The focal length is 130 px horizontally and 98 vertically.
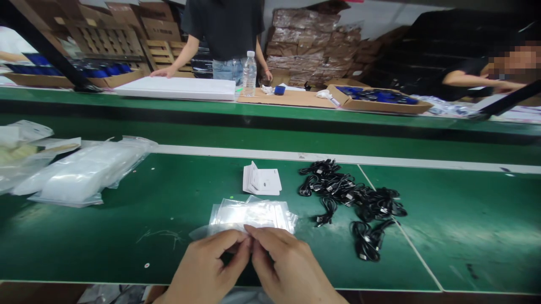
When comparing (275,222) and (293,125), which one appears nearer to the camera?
(275,222)

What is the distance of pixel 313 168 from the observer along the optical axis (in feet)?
1.219

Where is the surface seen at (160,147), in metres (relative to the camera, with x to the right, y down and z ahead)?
(-0.321, -0.018, 0.352)

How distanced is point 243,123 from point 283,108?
226mm

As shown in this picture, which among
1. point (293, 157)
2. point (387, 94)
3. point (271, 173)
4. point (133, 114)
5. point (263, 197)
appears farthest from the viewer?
point (387, 94)

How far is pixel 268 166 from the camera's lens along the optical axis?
0.358 metres

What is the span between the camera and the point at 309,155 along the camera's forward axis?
16.58 inches

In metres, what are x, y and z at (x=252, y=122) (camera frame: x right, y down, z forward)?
(-0.087, -0.181, 0.615)

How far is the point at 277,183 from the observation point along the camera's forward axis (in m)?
0.316

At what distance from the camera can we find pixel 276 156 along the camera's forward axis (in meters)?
0.393

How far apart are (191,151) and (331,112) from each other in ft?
2.263

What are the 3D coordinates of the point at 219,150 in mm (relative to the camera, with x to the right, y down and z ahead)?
(-150, -6, 374)

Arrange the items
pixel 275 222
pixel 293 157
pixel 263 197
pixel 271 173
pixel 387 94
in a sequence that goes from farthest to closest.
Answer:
pixel 387 94 > pixel 293 157 > pixel 271 173 > pixel 263 197 > pixel 275 222

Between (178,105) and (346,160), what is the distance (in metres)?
0.772

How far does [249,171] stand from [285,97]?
69.0cm

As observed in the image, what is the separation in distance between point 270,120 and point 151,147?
1.555ft

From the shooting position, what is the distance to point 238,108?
2.047ft

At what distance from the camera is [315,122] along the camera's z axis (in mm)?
666

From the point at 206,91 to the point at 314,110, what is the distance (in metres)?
0.541

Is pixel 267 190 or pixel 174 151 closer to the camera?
pixel 267 190

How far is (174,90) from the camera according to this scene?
0.576 metres

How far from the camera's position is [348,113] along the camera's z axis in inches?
28.34
